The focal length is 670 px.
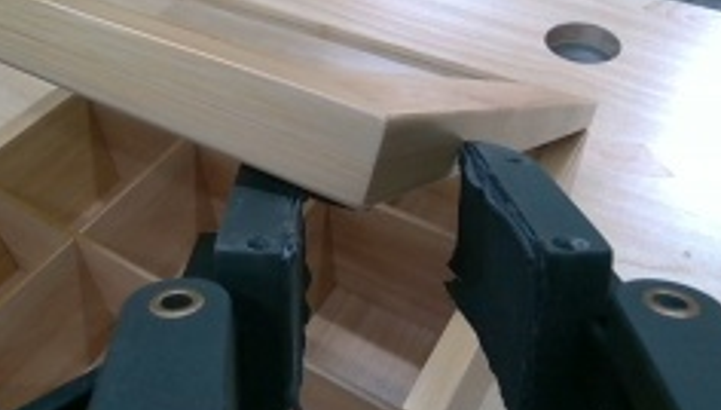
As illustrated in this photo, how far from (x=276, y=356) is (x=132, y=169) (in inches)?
11.41

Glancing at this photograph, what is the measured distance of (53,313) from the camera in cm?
25.1

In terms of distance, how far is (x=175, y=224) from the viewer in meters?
0.296

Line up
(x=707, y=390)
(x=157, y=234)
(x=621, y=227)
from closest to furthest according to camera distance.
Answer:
(x=707, y=390) → (x=157, y=234) → (x=621, y=227)

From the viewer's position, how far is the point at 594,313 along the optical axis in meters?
0.075

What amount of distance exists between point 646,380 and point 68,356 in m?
0.257

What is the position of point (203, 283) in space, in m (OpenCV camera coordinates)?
(-0.017, 0.008, 0.071)

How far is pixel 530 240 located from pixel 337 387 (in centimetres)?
14.5

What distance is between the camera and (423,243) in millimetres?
256

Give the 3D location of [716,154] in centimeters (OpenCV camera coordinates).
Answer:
(19.6, -2.8, 37.5)

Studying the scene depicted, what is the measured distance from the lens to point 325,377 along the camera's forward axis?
210mm

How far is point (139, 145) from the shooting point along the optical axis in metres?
0.321

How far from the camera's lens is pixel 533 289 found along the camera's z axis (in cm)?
7.4

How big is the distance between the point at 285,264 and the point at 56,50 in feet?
0.181

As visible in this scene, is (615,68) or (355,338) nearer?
(355,338)

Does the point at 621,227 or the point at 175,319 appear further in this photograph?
the point at 621,227

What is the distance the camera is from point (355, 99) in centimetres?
8.7

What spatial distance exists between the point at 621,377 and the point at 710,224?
30.9cm

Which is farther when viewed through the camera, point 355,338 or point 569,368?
point 355,338

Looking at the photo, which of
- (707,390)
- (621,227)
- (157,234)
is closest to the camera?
(707,390)

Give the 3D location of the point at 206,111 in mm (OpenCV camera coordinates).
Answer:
(-22, -13, 92)

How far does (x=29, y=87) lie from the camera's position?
0.433 metres
